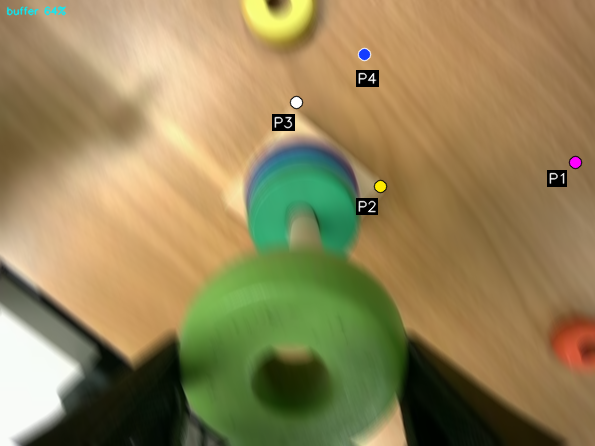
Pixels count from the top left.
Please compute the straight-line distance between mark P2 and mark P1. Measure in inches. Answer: about 6.1 inches
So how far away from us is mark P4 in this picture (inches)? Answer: about 9.9 inches
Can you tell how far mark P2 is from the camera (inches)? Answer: about 10.2 inches
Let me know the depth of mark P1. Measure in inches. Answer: about 10.7 inches
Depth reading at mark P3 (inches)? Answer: about 10.3 inches
